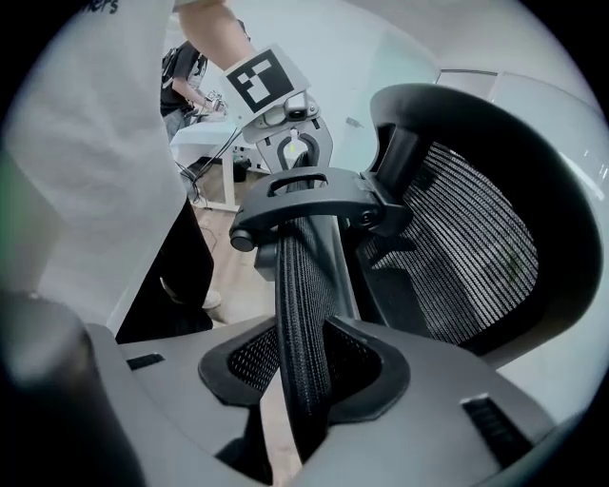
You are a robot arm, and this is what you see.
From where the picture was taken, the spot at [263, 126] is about 15 cm away.
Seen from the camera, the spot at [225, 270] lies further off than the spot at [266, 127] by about 74 cm.
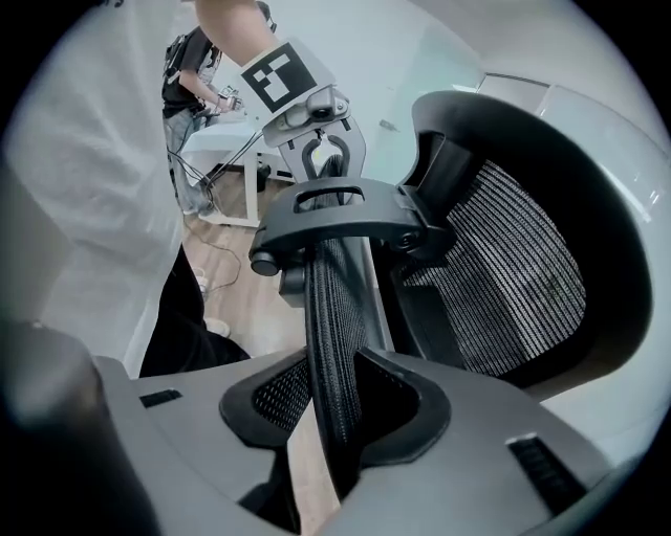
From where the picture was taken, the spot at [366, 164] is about 171 cm away.
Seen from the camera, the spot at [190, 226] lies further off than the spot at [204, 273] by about 15 cm.
